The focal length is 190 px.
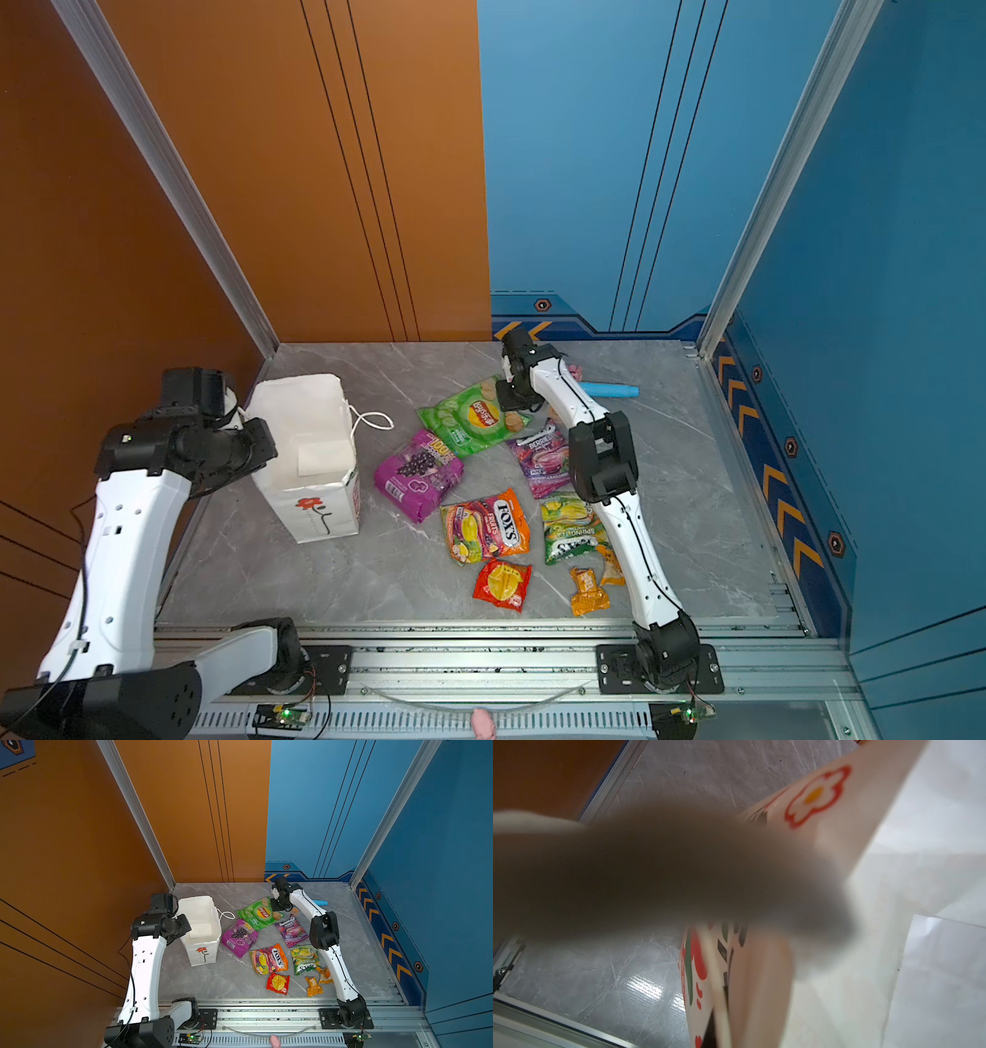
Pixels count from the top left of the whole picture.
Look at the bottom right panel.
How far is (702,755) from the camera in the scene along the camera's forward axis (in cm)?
35.0

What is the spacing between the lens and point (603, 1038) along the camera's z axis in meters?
0.291

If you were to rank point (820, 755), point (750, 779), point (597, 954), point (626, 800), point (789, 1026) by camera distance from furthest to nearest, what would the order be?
1. point (820, 755)
2. point (750, 779)
3. point (626, 800)
4. point (597, 954)
5. point (789, 1026)

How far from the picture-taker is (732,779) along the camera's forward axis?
14.30 inches

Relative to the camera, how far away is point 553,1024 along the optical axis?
27.4 centimetres

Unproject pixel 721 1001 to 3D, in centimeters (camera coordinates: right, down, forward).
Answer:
(-0.8, 4.3, 8.1)

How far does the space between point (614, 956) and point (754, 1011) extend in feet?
1.020

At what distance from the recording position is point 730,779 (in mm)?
362

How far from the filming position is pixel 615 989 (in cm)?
29.6

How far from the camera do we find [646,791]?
32.1 centimetres

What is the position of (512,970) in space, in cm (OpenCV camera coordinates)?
(-33.3, 10.5, 26.2)

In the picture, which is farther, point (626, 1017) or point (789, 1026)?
point (626, 1017)

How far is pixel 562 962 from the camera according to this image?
27.8cm

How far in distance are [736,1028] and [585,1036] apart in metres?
0.359

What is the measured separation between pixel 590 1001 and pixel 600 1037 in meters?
0.055

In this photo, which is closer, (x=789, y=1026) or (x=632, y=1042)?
(x=789, y=1026)

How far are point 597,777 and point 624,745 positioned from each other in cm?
7.3
